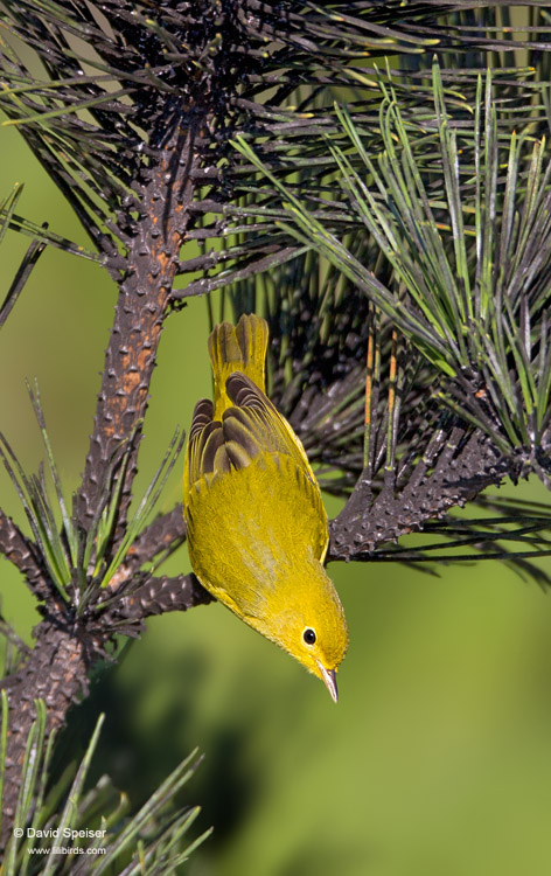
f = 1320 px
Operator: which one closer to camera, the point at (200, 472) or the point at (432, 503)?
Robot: the point at (432, 503)
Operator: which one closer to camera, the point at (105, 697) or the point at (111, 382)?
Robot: the point at (111, 382)
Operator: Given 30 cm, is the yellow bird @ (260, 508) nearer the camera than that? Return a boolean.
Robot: false
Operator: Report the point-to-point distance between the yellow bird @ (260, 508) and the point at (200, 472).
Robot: roughly 2.1 cm
